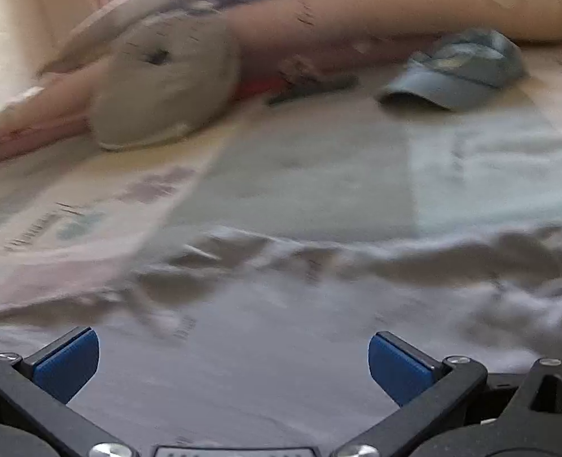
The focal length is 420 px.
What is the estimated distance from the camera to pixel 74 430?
57mm

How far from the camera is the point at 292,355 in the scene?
8.28 inches

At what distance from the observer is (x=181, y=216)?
0.41 metres

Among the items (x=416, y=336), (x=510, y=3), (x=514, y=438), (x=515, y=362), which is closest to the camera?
(x=514, y=438)

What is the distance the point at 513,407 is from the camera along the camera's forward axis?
6.6cm

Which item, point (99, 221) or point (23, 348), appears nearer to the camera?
point (23, 348)

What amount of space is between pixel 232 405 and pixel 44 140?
1.19 meters

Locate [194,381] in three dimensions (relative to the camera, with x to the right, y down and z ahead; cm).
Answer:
(-4.5, 8.0, 20.9)

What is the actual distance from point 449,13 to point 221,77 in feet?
1.51

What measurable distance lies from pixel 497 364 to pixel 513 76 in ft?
1.64

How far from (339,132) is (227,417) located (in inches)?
15.28

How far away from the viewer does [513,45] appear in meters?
0.52

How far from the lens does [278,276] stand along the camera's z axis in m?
0.27

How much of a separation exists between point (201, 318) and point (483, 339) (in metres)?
0.16

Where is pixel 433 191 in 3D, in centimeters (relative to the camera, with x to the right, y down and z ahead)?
(12.3, -3.0, 32.3)

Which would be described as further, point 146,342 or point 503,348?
point 146,342

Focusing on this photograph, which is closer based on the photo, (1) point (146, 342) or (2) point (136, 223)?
(1) point (146, 342)

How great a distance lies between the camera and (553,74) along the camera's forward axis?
518 millimetres

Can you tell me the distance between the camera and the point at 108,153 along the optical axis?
2.456ft

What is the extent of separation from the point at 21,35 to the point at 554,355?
9.494 feet

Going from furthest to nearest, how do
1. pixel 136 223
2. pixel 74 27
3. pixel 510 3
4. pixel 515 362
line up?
pixel 74 27 > pixel 510 3 > pixel 136 223 > pixel 515 362

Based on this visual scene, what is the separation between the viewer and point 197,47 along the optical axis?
2.362 ft

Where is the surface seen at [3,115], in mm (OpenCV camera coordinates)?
(-882, -373, 1106)
